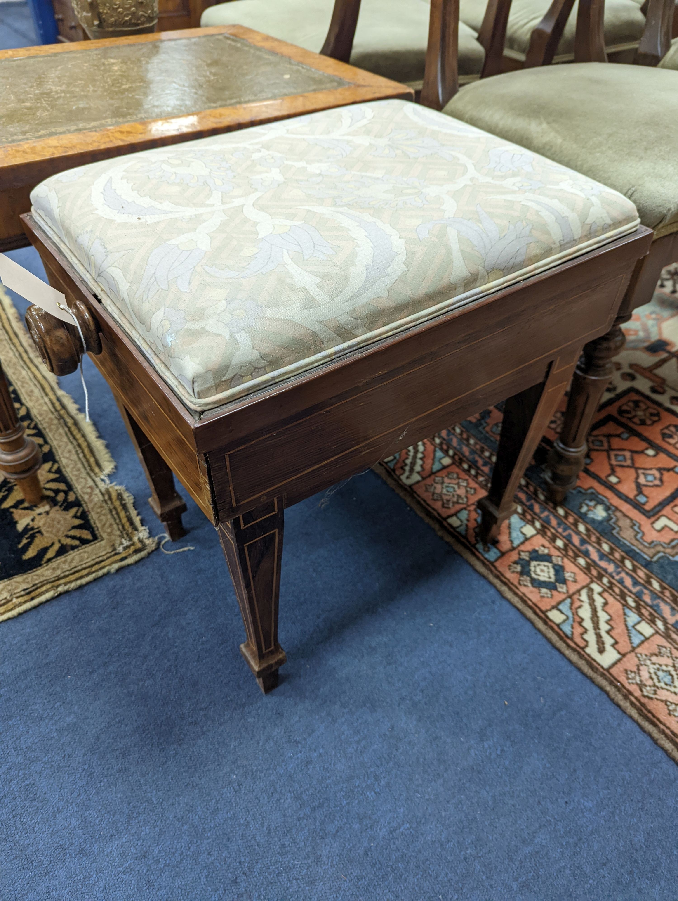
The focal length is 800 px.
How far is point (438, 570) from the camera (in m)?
1.140
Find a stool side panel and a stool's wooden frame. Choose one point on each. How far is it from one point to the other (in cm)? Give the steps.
Stool side panel: pixel (411, 405), depth ≈ 79.0 cm
Stool's wooden frame: pixel (342, 408), depth ≈ 72.8 cm
Offset across the image ≈ 6.9 cm
Depth offset = 79.0 - 72.8 = 6.2 cm
Distance = √(offset across the image² + depth offset²) = √(6.9² + 6.2²) = 9.3 cm
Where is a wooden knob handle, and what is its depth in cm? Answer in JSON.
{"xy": [63, 337], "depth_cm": 74.8}
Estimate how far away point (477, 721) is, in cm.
97.0
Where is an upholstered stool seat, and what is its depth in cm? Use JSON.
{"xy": [315, 240], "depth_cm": 72.3}
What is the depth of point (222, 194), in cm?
78.8
